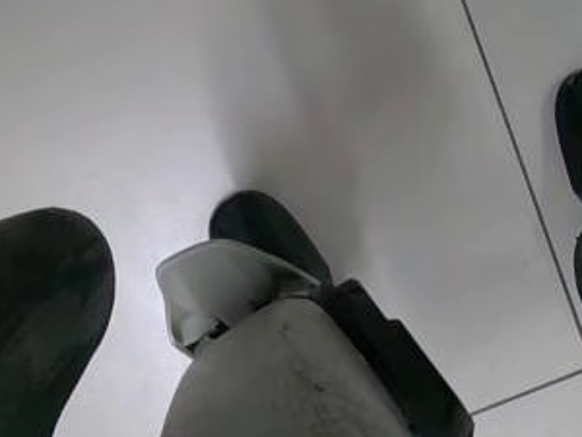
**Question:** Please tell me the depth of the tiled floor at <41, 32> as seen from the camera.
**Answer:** roughly 57.9 cm

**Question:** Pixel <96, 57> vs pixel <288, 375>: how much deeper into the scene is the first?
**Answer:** roughly 40.7 cm

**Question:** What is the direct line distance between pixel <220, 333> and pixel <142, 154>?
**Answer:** roughly 33.9 cm

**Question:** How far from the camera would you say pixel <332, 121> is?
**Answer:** roughly 60.1 cm

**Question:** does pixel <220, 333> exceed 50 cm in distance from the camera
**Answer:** no

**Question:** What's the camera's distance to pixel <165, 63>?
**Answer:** roughly 58.6 cm

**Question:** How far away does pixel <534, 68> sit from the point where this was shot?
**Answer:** roughly 60.8 cm

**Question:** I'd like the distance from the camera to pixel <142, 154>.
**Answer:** roughly 59.1 cm

